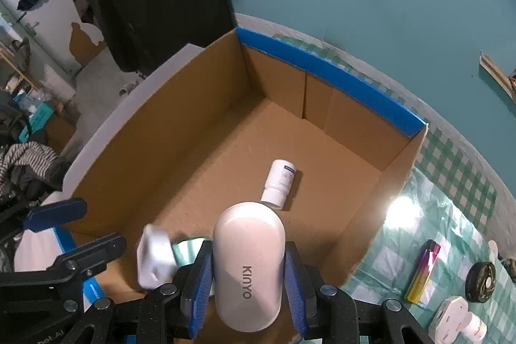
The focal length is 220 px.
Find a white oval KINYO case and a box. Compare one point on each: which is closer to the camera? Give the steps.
White oval KINYO case: at (246, 269), depth: about 10.1 cm
Box: at (330, 67), depth: about 16.8 cm
Compare the depths: 10.1 < 16.8
Closer: white oval KINYO case
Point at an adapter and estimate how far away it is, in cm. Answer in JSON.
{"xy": [154, 262], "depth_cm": 18.6}
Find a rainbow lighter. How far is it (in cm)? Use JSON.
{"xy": [422, 272], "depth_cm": 18.7}
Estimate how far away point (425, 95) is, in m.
0.520
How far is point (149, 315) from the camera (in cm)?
6.1
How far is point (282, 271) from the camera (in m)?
0.105
